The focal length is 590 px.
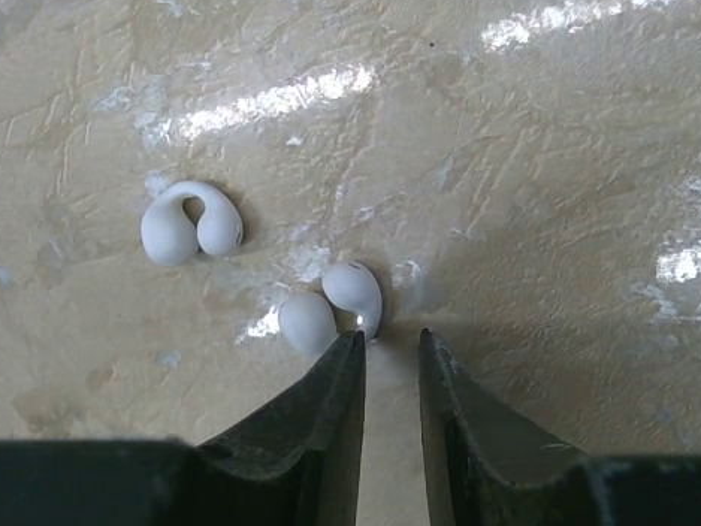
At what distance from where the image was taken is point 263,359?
17.4 centimetres

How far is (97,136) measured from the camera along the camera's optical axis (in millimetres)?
179

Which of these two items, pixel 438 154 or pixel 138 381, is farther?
pixel 138 381

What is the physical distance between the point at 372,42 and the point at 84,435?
0.540 ft

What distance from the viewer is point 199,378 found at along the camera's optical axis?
0.607 ft

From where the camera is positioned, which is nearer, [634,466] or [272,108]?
[634,466]

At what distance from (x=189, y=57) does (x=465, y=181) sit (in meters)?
0.082

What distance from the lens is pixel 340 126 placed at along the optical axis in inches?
5.87

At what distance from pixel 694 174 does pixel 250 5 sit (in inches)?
4.46

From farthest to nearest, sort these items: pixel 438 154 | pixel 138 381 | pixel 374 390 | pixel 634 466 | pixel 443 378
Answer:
pixel 138 381 → pixel 374 390 → pixel 438 154 → pixel 443 378 → pixel 634 466

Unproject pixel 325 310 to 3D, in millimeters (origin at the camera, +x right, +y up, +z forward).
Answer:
(-6, -12, 153)

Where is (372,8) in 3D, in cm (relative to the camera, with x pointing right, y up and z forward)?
(0.5, 6.0, 14.0)

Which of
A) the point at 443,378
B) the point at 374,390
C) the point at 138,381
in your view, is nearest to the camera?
the point at 443,378

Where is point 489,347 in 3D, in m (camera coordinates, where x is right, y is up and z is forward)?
(0.035, -0.021, 0.146)

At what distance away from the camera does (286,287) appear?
0.543ft

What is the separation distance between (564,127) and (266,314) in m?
0.094

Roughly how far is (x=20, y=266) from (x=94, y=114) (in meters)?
0.063

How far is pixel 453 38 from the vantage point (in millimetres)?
134

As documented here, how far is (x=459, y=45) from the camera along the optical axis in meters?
0.134

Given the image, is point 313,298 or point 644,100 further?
point 313,298

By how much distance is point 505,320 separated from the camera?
143mm

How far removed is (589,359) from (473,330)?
2.9 centimetres

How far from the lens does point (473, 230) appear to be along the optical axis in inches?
5.58
